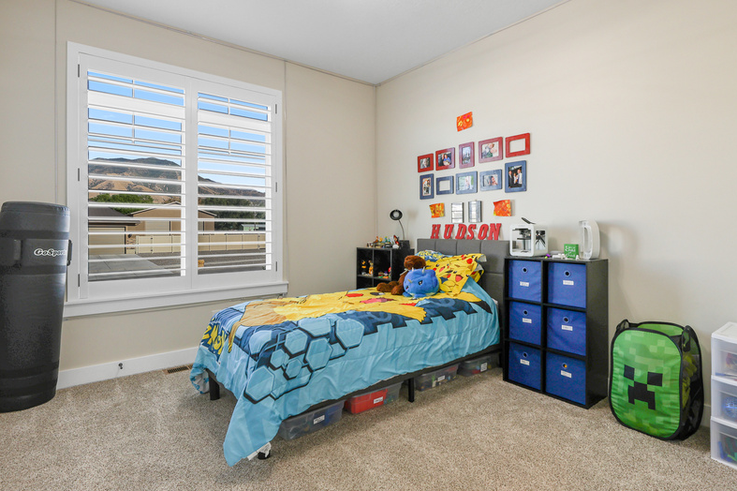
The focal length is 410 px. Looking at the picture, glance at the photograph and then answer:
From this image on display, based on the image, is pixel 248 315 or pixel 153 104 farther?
pixel 153 104

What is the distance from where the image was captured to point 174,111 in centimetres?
362

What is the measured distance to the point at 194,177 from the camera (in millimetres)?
3690

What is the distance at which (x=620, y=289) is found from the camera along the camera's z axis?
9.06 feet

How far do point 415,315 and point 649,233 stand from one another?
1658mm

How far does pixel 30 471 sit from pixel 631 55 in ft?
13.9

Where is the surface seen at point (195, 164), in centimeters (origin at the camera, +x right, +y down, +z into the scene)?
(-150, -71, 371)

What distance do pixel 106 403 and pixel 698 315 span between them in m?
3.89

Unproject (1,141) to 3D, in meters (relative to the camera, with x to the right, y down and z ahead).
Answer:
(-2.56, -0.73, 3.06)

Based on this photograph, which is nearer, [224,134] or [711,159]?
[711,159]

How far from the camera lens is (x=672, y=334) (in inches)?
92.6

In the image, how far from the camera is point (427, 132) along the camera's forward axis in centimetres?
424

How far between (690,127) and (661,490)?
2049 millimetres

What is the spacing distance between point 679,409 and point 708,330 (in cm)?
59

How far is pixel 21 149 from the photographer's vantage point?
10.2ft

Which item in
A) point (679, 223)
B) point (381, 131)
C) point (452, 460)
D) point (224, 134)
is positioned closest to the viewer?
point (452, 460)

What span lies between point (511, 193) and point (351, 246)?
1981 mm

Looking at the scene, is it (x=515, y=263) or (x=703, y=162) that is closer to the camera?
(x=703, y=162)

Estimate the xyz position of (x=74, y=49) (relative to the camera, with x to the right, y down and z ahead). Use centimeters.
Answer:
(-222, -149, 325)

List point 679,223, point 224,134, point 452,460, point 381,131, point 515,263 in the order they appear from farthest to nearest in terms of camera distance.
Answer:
point 381,131 → point 224,134 → point 515,263 → point 679,223 → point 452,460

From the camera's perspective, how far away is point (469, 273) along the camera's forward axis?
11.1 feet

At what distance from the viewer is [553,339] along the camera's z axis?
9.18 feet

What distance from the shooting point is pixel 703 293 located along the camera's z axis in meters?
2.37
